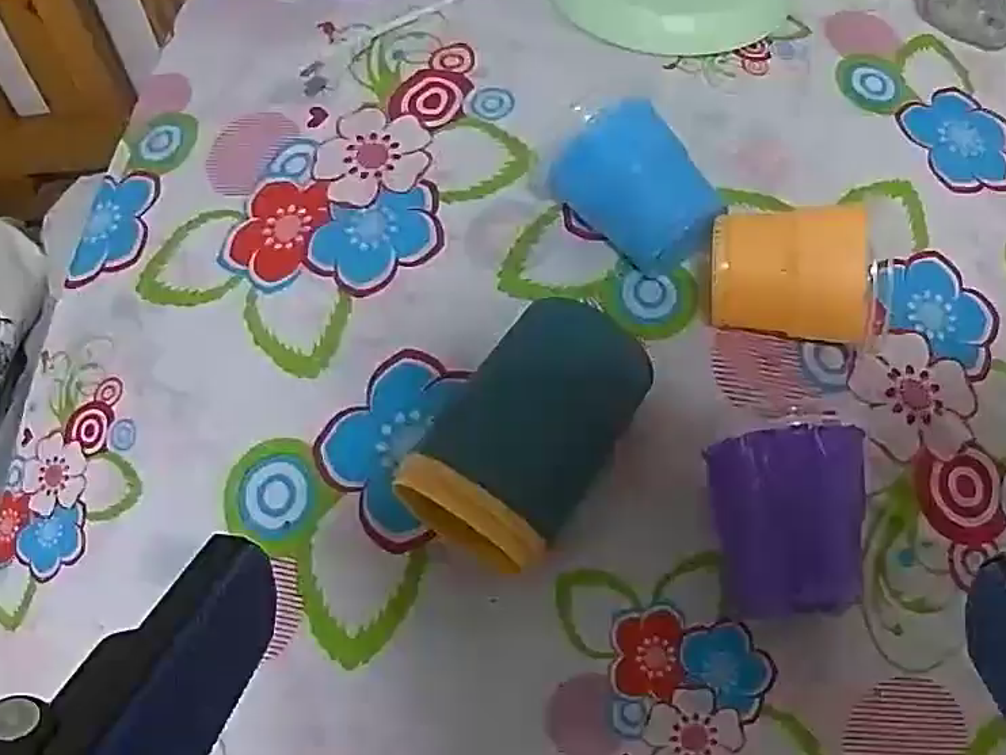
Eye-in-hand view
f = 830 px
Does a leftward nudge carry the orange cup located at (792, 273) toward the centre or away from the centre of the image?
toward the centre
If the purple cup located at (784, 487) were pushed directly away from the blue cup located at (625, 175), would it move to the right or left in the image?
right
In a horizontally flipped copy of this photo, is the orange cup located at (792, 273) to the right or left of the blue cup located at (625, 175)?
left
